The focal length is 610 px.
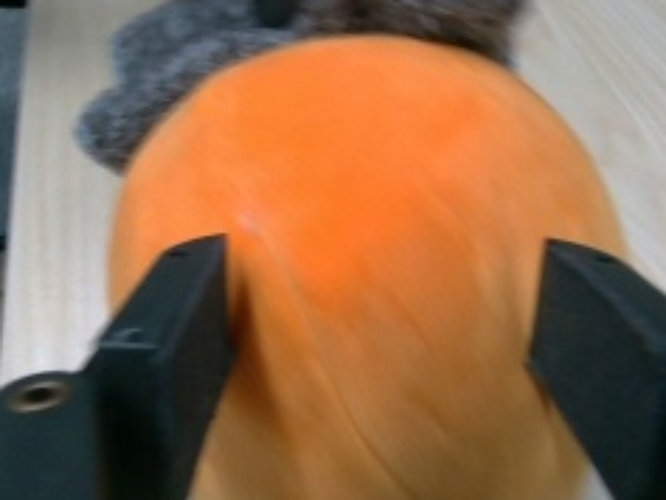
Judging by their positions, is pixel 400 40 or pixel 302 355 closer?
pixel 302 355

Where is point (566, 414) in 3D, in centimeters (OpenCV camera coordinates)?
(3.3, 2.3, 8.8)

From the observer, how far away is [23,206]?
235mm

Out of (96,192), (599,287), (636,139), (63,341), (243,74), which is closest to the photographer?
(599,287)

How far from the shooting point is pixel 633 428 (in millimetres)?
73

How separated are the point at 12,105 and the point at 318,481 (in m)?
1.391

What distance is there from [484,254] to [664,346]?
0.034 meters

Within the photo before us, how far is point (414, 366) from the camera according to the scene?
0.108 m

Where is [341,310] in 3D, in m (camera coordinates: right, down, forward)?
(0.001, 0.009, 0.095)

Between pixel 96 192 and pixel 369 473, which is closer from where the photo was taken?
pixel 369 473

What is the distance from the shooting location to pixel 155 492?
0.229 ft

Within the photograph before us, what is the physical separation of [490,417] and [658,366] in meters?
0.031

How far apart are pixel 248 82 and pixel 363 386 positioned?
0.221 feet

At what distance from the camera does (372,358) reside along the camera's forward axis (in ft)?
0.357

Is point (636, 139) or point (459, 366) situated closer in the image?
point (459, 366)

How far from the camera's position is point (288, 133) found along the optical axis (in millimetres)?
120

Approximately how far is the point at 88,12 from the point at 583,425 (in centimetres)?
31.9

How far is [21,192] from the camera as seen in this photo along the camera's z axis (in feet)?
0.787

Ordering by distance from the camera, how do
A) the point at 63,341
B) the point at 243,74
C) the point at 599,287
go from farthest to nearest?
the point at 63,341, the point at 243,74, the point at 599,287

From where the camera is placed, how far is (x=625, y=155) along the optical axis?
0.254 metres

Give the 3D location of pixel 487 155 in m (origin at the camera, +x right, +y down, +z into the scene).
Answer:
(0.029, -0.018, 0.114)

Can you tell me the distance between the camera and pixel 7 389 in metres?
0.064
